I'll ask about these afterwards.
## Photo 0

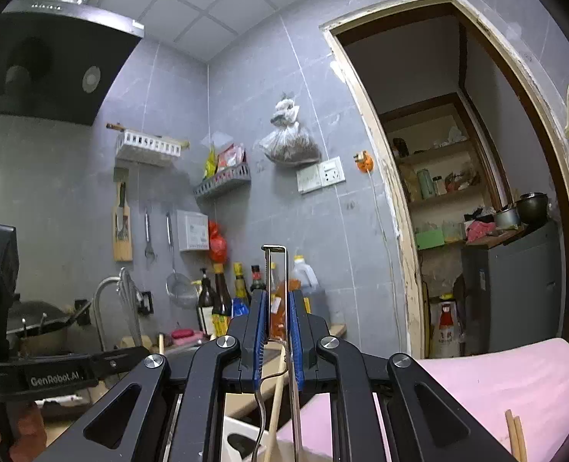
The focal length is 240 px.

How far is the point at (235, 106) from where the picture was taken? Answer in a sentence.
The image puts the point at (235, 106) at a depth of 103.8 centimetres.
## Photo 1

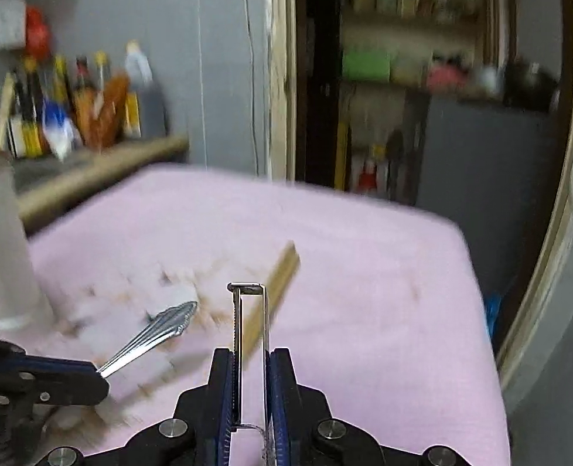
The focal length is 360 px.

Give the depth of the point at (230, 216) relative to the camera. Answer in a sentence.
From the viewpoint of this photo, the point at (230, 216) is 39.9 centimetres away.
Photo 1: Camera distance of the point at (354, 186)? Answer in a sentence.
The point at (354, 186) has a depth from the camera of 185.2 centimetres.
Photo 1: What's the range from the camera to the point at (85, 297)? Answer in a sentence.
Measured from the camera, the point at (85, 297) is 26.2 centimetres away.
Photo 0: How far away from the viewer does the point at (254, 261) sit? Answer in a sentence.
Looking through the camera, the point at (254, 261) is about 92.2 centimetres away.
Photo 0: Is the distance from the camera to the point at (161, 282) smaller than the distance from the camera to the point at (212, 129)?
Yes.
